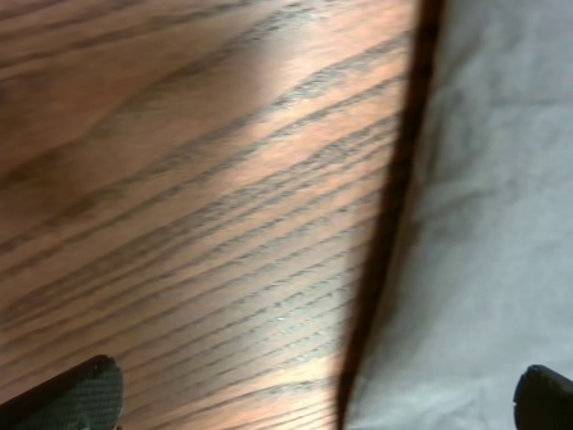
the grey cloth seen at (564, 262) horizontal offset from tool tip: right: 10 cm
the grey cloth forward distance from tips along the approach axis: 8 cm
